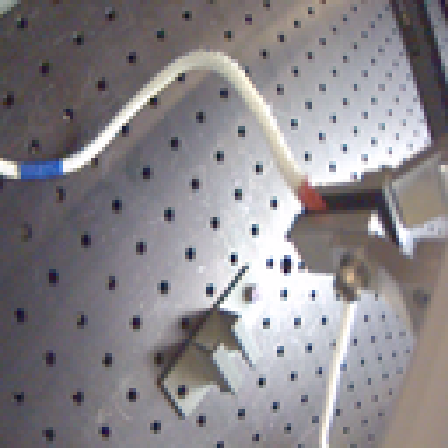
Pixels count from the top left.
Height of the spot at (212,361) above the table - 25 millimeters.
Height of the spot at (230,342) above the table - 16 millimeters.
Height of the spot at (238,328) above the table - 28 millimeters.
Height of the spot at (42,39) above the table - 0 millimeters.
